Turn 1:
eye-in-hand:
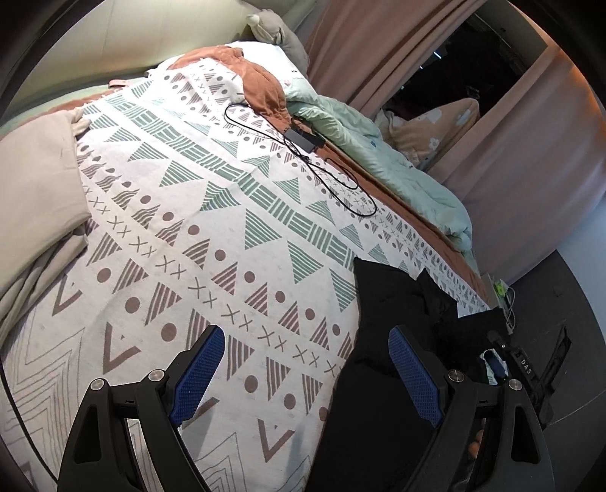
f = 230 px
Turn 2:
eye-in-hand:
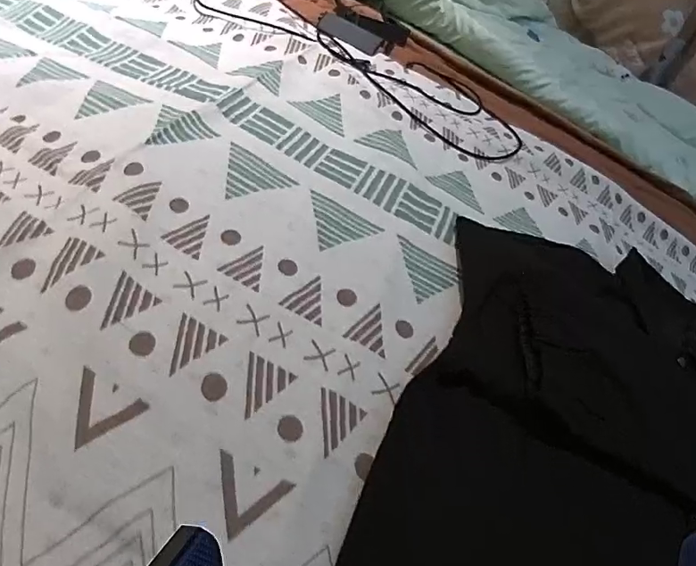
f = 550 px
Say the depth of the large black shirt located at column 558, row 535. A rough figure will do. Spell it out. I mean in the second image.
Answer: twenty-seven centimetres
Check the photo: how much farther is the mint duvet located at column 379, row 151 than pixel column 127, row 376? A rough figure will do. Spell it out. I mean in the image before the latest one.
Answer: eighty-eight centimetres
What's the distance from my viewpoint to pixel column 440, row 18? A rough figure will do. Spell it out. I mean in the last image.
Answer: ninety-one centimetres
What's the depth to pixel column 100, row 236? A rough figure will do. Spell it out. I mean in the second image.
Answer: thirty-one centimetres
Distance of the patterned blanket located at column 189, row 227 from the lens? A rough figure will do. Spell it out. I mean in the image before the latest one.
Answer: twenty-six centimetres
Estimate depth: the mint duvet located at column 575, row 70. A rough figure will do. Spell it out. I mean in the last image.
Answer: one hundred seven centimetres
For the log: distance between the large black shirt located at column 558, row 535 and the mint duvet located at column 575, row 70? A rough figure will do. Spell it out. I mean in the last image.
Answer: one hundred seven centimetres
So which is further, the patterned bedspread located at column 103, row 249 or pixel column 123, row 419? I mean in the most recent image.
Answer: the patterned bedspread located at column 103, row 249
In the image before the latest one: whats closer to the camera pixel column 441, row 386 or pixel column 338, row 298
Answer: pixel column 441, row 386
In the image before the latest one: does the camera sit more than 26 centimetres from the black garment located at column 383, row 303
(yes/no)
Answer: yes
